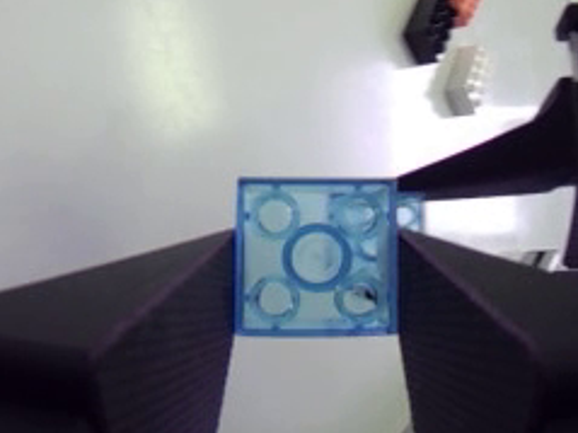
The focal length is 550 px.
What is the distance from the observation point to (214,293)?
91 mm

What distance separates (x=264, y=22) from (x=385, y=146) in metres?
0.13

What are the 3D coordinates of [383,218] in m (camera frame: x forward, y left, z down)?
(0.105, -0.018, 0.001)

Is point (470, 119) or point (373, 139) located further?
point (470, 119)

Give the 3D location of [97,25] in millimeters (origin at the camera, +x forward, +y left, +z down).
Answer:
(198, 76, -72)

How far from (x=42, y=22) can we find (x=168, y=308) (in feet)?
0.52

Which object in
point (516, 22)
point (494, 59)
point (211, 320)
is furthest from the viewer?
point (516, 22)

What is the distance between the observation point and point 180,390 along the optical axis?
0.07m

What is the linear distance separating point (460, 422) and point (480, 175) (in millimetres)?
116

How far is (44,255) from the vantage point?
186 mm

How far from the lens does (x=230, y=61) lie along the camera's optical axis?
25.3 cm

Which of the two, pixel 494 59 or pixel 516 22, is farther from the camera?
pixel 516 22

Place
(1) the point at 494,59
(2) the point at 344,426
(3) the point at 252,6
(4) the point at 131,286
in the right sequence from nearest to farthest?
(4) the point at 131,286 < (3) the point at 252,6 < (2) the point at 344,426 < (1) the point at 494,59

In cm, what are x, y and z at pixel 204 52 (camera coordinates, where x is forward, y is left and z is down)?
(24.1, 3.9, -7.4)

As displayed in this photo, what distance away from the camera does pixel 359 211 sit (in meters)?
0.10

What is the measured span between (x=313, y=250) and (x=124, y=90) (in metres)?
0.14

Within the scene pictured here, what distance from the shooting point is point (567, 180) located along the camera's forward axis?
0.18m

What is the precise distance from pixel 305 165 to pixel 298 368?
112 millimetres

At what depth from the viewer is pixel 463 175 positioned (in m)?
0.17

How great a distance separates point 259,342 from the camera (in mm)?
271

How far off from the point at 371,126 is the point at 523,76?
372 millimetres

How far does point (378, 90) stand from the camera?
35.5 centimetres

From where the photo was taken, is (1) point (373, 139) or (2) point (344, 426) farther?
(1) point (373, 139)
